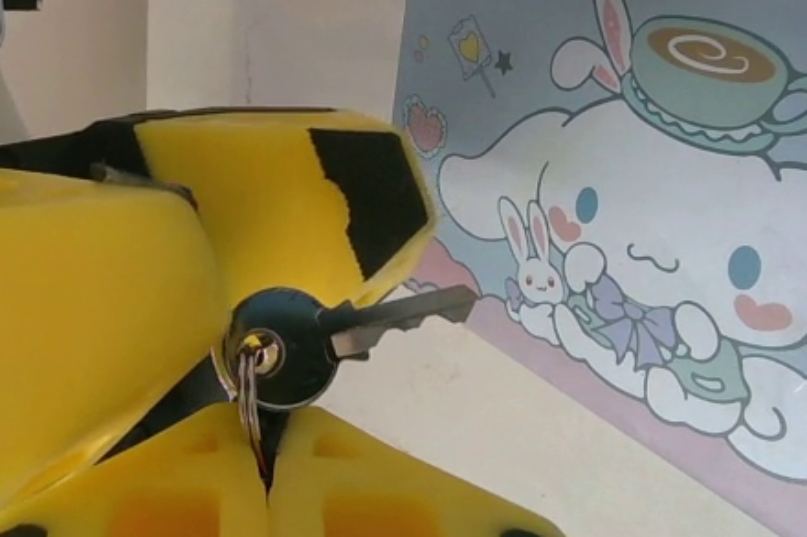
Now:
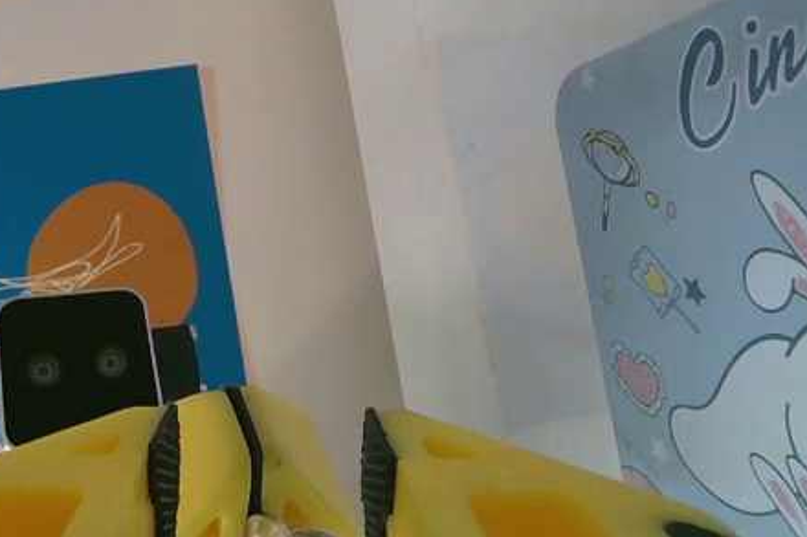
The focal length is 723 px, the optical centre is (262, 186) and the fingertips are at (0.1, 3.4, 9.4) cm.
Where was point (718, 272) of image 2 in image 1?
[531, 49]
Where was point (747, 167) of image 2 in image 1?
out of view
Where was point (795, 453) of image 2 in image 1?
[537, 199]
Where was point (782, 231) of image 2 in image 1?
[601, 25]
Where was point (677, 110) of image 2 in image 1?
out of view
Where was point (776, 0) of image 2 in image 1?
out of view
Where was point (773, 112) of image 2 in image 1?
out of view
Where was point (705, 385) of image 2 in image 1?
[483, 141]
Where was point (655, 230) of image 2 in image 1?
[488, 2]
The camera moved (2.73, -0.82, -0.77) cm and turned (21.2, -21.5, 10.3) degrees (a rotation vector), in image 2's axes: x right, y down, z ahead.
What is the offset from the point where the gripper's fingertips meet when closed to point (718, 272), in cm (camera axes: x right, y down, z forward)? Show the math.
In image 1: (531, 49)
Lens distortion: small
With the camera's turn undone = (531, 49) rotated by (-21.2, 21.5, -10.3) degrees = (890, 235)
Shift in x = 890 - 718 = 172 px
Pixels from centre = 890 - 262 = 628 px
Depth = (focal length * move right - pixels from centre * move ahead) / shift = (723 * 2.73 - 628 * (-0.77)) / 172 = (1973.79 - (-483.56)) / 172 = 2457.35 / 172 = 14.3 cm
Right of the camera = (x - centre x) * depth / focal length = (718 - 262) * 14.3 / 723 = 9.0 cm
Down from the camera = (y - centre y) * depth / focal length = (272 - 186) * 14.3 / 723 = 1.7 cm
Offset = (right, down, depth) - fingertips = (9.0, 1.7, 14.3) - (0.1, 3.4, 9.4) = (8.9, -1.7, 4.9) cm
Would the fingertips close on that exact spot? no
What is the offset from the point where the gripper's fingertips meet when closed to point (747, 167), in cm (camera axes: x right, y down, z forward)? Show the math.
In image 1: out of view, so can't triangulate
Depth by eye ≈ 13.4 cm
Right of the camera = (x - centre x) * depth / focal length = (747 - 262) * 13.4 / 723 = 9.0 cm
Down from the camera = (y - centre y) * depth / focal length = (167 - 186) * 13.4 / 723 = -0.4 cm
Offset = (right, down, depth) - fingertips = (9.0, -0.4, 13.4) - (0.1, 3.4, 9.4) = (8.9, -3.8, 4.0) cm
Would the fingertips close on that exact spot? no
